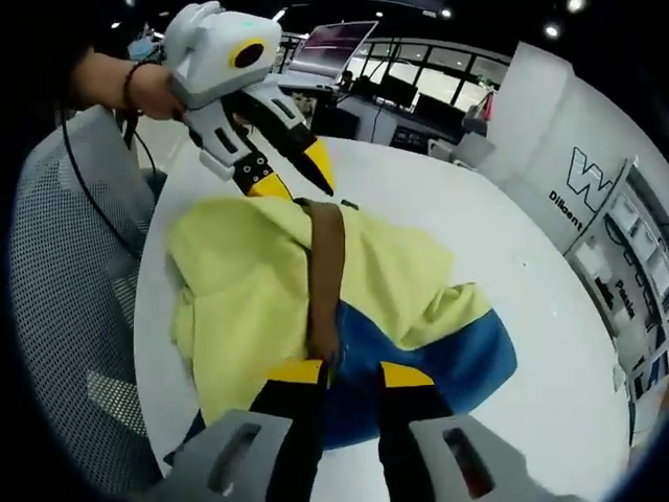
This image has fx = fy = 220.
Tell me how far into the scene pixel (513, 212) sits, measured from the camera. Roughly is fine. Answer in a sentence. The range from the camera to pixel (513, 212) is 24 inches.
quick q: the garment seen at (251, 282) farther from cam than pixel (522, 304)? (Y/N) N
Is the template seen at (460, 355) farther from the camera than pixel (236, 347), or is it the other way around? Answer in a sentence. Between the template seen at (460, 355) and pixel (236, 347), the one lying at greater depth is the template seen at (460, 355).
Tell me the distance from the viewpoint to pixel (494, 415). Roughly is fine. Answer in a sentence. The camera depth at pixel (494, 415) is 5 inches.
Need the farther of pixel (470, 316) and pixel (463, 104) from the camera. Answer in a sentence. Between pixel (470, 316) and pixel (463, 104), the more distant from the lens is pixel (463, 104).
